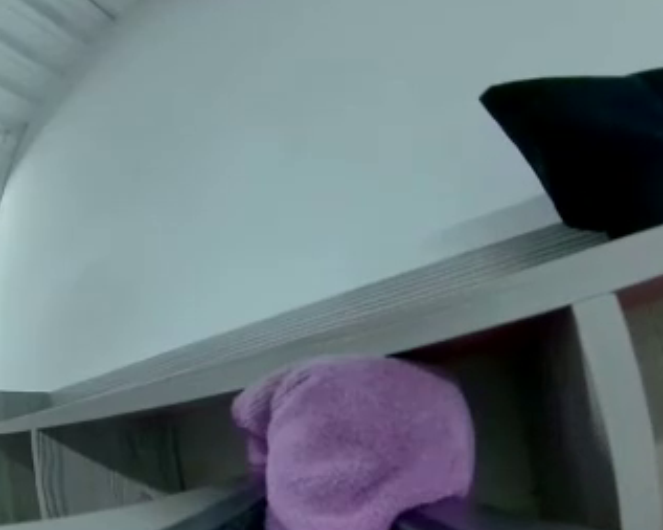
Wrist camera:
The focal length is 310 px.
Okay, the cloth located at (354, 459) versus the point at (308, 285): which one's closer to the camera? The cloth located at (354, 459)
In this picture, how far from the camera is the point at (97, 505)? Roughly 16.2 centimetres
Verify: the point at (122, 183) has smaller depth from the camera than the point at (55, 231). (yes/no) Yes
